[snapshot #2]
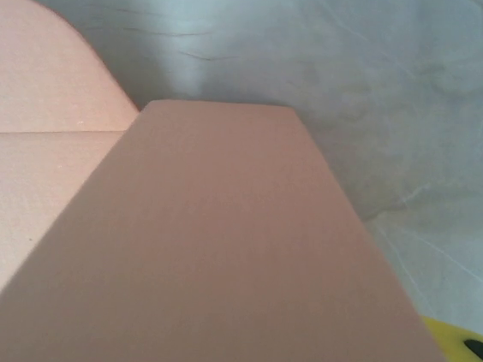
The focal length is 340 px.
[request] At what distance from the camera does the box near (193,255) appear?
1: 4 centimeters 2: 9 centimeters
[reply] 1
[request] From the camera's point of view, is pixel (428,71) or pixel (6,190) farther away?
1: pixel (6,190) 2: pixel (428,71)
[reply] 1
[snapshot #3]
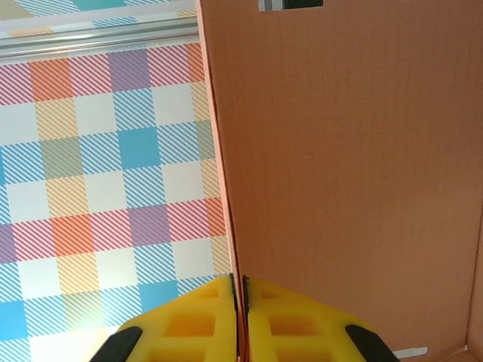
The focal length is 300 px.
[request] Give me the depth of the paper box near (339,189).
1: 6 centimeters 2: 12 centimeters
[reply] 2
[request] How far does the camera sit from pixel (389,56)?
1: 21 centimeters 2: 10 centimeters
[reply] 2
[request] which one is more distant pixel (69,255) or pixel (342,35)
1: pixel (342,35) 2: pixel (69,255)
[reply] 2
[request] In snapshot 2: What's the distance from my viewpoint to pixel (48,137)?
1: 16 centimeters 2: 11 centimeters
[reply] 2
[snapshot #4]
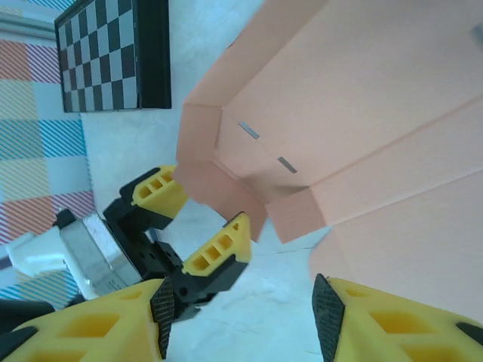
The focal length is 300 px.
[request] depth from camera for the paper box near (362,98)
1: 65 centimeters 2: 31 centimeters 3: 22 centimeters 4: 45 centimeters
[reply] 3
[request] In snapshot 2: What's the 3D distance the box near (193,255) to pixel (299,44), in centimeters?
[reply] 7 centimeters
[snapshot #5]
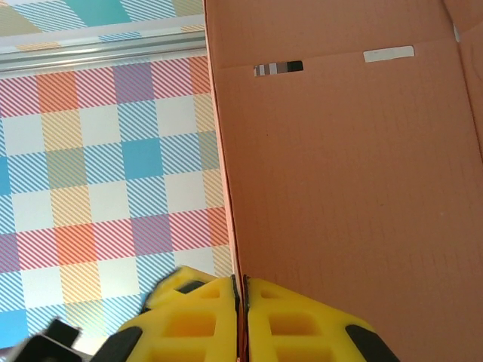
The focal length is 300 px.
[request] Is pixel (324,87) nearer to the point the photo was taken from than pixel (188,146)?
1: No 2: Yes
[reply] 2
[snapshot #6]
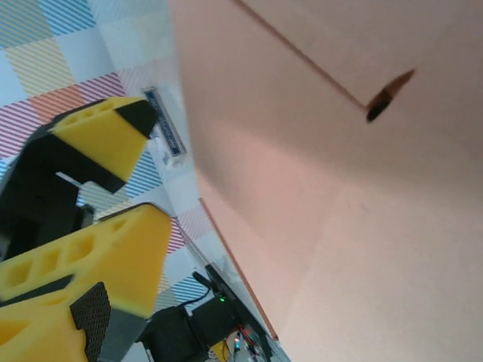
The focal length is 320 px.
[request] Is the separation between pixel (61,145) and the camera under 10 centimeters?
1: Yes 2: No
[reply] 2
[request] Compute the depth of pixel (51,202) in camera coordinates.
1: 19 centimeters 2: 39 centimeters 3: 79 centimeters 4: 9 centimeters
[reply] 1
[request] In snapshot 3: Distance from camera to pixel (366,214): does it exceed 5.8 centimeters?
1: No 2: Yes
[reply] 2
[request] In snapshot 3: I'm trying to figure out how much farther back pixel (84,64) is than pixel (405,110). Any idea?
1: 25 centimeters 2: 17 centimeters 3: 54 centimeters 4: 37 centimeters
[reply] 3
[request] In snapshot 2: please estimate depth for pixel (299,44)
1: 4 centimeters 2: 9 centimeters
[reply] 2
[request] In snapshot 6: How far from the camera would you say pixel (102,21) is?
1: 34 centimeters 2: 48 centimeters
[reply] 2
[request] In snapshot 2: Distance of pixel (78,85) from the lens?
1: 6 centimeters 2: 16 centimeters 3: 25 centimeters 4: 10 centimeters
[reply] 4
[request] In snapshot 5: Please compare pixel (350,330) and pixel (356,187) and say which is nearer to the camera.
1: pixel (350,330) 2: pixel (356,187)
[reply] 1
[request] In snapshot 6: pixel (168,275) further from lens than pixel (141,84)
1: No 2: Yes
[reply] 2
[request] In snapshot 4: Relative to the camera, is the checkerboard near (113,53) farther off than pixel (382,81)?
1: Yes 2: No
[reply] 1
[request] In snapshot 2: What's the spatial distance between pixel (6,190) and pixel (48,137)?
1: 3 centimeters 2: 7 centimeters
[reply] 1
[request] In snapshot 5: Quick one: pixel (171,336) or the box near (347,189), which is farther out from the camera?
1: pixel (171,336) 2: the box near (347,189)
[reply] 2
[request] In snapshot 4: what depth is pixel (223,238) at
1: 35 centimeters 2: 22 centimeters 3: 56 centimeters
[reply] 2
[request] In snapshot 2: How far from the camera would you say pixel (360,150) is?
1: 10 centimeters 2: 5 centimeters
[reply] 1
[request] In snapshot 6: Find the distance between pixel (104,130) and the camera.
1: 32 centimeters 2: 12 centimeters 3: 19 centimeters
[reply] 3
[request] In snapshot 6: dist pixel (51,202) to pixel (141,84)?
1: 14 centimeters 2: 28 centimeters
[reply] 2
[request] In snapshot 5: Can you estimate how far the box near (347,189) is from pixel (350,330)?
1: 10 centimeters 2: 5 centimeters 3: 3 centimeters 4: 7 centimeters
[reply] 4
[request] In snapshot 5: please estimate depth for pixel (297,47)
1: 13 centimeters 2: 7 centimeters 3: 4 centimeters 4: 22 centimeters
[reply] 1
